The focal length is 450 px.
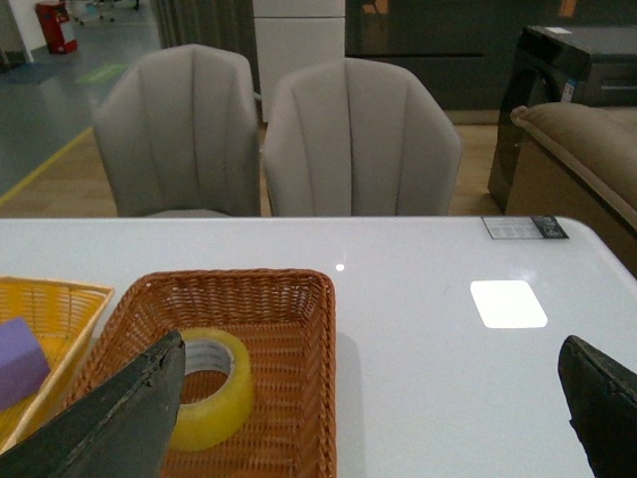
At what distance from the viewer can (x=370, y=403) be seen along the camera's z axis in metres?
0.484

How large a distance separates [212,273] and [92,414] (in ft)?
1.612

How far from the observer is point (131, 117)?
1223 mm

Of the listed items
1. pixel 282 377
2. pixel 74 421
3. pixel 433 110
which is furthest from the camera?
pixel 433 110

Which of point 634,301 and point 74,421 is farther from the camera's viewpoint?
point 634,301

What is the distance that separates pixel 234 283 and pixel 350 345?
16.2 cm

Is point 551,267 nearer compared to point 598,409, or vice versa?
point 598,409

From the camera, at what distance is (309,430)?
1.412 ft

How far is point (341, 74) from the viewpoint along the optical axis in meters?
1.030

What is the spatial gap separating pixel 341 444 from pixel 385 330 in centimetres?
17.2

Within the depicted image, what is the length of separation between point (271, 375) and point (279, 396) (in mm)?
31

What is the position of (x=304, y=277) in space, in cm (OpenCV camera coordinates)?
(-1.6, 4.7, 55.0)

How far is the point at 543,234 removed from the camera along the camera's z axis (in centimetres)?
79.1

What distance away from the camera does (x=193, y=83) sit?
118.3 centimetres

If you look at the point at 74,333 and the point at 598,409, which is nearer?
the point at 598,409

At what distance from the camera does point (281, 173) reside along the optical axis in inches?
39.77

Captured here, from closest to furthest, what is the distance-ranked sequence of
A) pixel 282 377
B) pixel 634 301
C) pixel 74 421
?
pixel 74 421, pixel 282 377, pixel 634 301

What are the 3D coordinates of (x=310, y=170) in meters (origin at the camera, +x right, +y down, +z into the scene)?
(-0.018, -0.163, 1.089)

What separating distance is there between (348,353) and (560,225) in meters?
0.523

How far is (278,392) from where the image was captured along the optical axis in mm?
484

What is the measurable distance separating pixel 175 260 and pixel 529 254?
0.583 metres

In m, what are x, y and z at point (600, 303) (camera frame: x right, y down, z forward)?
(0.409, 0.094, 0.636)

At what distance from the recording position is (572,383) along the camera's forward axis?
91mm
